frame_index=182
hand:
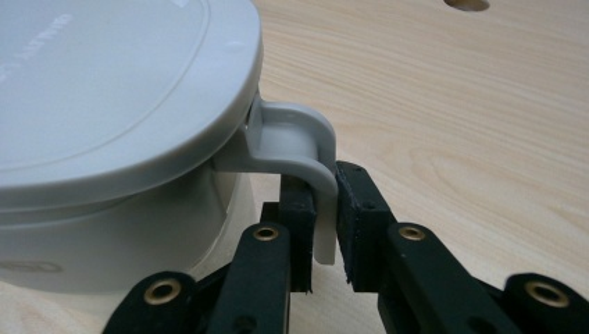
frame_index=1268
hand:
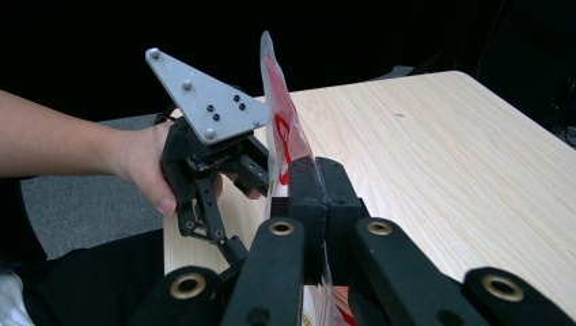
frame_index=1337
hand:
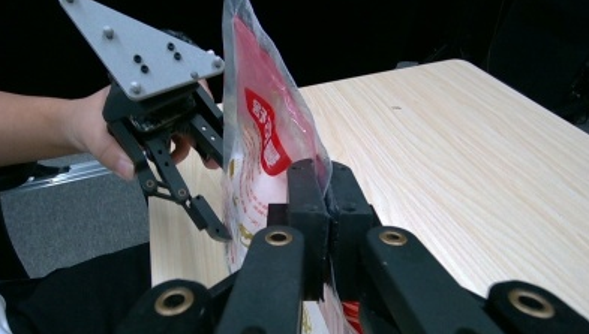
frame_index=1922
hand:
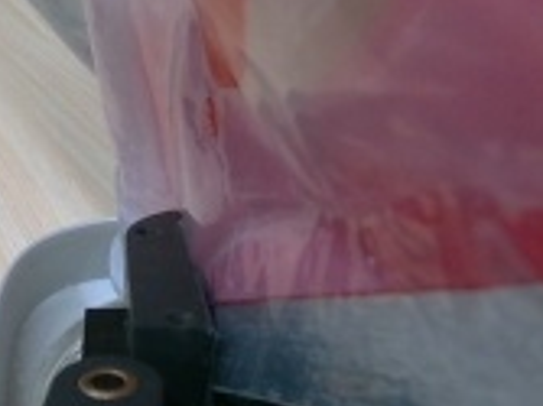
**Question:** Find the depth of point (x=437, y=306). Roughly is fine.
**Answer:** Approx. 7 cm.

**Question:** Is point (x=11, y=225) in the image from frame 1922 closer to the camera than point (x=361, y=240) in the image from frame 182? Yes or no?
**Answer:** No.

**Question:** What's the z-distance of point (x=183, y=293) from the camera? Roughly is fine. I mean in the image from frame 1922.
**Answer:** Approx. 9 cm.

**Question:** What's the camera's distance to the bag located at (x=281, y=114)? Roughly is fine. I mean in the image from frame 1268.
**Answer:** Approx. 13 cm.

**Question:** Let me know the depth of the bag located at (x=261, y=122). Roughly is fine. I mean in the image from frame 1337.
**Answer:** Approx. 14 cm.

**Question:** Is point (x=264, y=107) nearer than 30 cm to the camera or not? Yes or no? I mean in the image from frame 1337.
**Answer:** Yes.

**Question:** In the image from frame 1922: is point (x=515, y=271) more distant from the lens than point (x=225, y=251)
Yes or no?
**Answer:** No.

